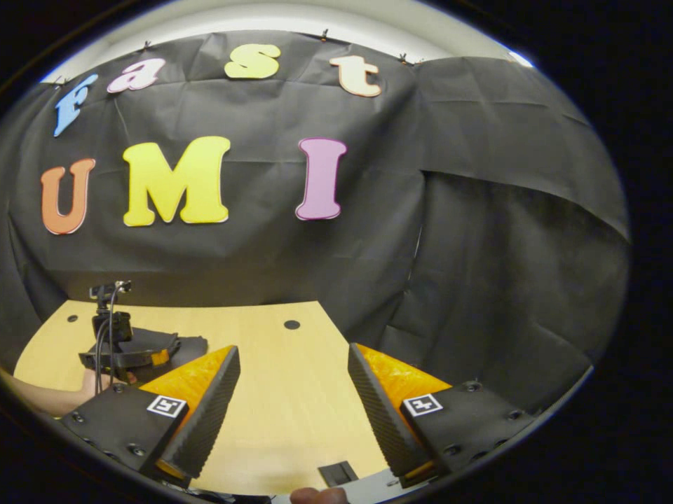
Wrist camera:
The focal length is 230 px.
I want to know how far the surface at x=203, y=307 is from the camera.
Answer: The camera is 67.9 centimeters from the surface at x=203, y=307.
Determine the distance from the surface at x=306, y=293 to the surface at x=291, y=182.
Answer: Straight line: 50.7 centimeters.
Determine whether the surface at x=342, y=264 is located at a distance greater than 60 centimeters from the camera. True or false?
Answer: true
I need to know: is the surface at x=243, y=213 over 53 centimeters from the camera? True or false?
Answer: true
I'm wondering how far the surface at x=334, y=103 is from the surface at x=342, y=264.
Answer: About 78.3 centimeters apart.
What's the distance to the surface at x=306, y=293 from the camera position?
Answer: Roughly 91.6 centimeters.
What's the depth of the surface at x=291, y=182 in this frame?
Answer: The camera is 75.0 centimeters from the surface at x=291, y=182.
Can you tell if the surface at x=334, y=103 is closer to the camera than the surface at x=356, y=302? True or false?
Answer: true
